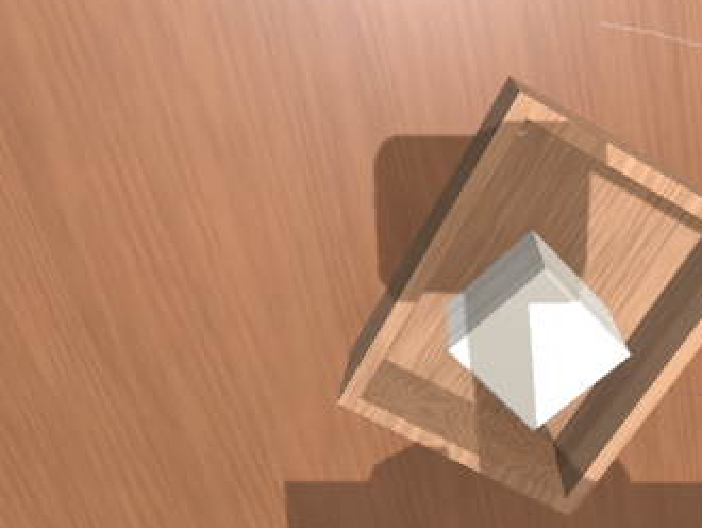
**Question:** quick q: pixel (311, 311) farther from cam than the block at (532, 333)? Answer yes or no.
**Answer:** Yes.

**Question:** Which is nearest the camera out of the tray at (600, 243) and pixel (407, 469)?
**Answer:** The tray at (600, 243).

**Question:** I'd like the distance from the camera to pixel (192, 101). Report lengths in inches. No need to be exact. Write numbers in words.
**Answer:** Nine inches.

